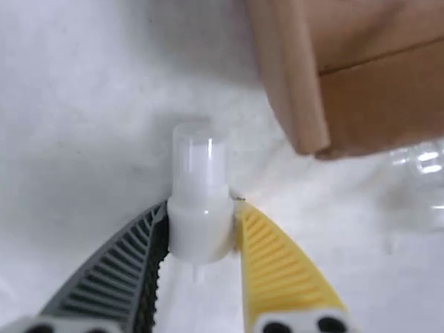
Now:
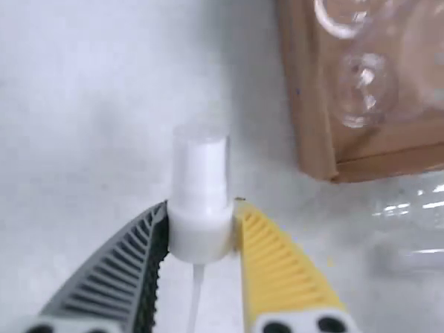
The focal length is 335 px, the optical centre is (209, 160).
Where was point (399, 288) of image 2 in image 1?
[417, 228]
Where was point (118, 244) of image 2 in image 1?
on the gripper
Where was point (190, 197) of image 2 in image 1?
moved
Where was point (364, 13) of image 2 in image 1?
out of view
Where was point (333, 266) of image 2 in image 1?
[325, 211]
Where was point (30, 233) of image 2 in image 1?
out of view
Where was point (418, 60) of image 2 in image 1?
out of view
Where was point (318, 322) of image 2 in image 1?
on the gripper
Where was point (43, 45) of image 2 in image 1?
out of view
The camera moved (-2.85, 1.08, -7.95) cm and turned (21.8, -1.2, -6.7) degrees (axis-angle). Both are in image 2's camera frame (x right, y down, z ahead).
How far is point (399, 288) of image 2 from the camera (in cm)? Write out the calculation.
In image 1: (417, 228)
Lens distortion: small
Without the rotation = (417, 228) rotated by (-21.8, 1.2, 6.7) degrees = (448, 414)
Shift in y = 414 − 288 = 126 px
Pixels from centre = 414 − 160 = 254 px
Depth = (focal length × move down − pixels from centre × move ahead) / shift = (335 × 1.08 − 254 × (-7.95)) / 126 = (361.8 − (-2019.3)) / 126 = 2381.1 / 126 = 18.9 cm
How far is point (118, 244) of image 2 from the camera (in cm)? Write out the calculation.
In image 1: it moves with the camera, so can't triangulate
Estimated depth ≈ 10.2 cm
